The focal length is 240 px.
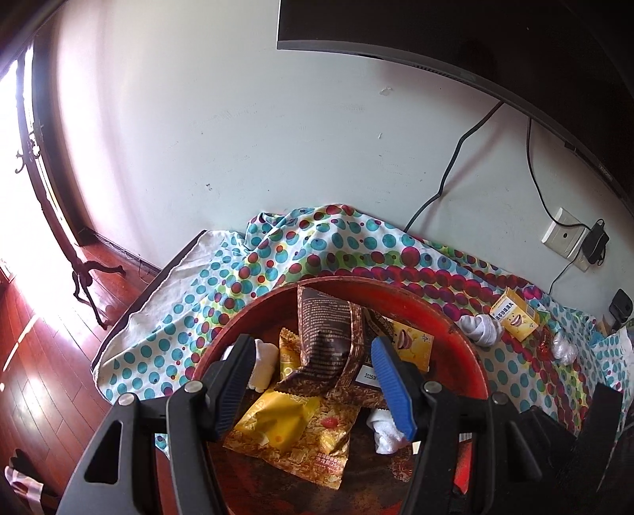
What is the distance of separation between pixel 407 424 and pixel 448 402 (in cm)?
1.6

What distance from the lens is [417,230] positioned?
0.424m

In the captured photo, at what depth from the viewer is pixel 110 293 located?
3.351ft

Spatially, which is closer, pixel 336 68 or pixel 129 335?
pixel 336 68

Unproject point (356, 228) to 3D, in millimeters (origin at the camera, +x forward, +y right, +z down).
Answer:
(421, 77, -78)

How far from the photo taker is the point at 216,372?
8.0 centimetres

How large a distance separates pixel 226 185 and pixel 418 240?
1.425 feet

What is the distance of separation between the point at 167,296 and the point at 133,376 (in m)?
0.203

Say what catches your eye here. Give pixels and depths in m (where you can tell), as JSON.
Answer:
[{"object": "socket", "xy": [563, 236]}, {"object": "yellow packet", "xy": [293, 431], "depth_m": 0.189}, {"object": "brown snack packet", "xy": [325, 341], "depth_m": 0.186}, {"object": "red basin", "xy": [448, 344], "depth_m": 0.273}]

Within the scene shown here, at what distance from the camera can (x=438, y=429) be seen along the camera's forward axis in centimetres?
5.2

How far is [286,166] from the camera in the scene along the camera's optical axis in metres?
0.439

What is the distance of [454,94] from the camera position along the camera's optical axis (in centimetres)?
24.0

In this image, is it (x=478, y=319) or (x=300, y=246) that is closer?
(x=478, y=319)

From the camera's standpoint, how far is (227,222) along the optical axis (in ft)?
1.970

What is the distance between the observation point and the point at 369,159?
0.373m

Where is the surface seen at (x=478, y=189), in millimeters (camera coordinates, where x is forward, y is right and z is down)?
(323, 281, -141)

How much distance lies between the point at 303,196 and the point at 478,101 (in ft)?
1.229

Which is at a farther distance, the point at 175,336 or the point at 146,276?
the point at 146,276
